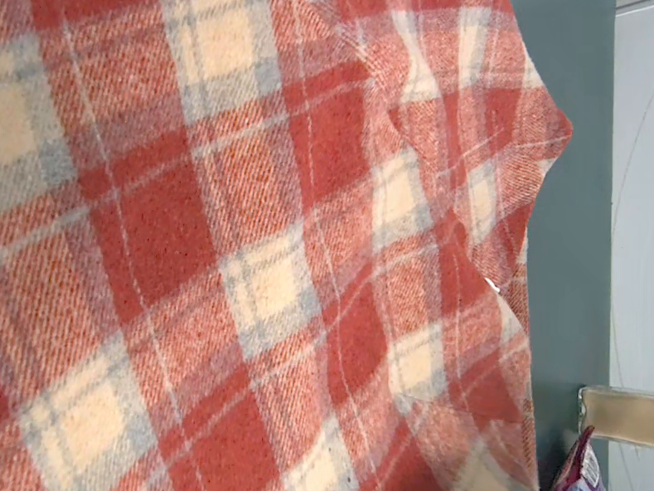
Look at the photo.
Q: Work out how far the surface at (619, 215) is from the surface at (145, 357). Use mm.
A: roughly 634 millimeters
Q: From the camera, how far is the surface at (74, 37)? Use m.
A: roughly 0.161 meters
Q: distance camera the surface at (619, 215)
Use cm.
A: roughly 69.3 centimeters
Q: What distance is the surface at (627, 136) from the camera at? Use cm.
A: roughly 70.0 centimeters
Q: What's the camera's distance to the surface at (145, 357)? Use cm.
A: roughly 17.7 centimeters
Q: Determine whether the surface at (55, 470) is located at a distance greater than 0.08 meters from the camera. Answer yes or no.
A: yes
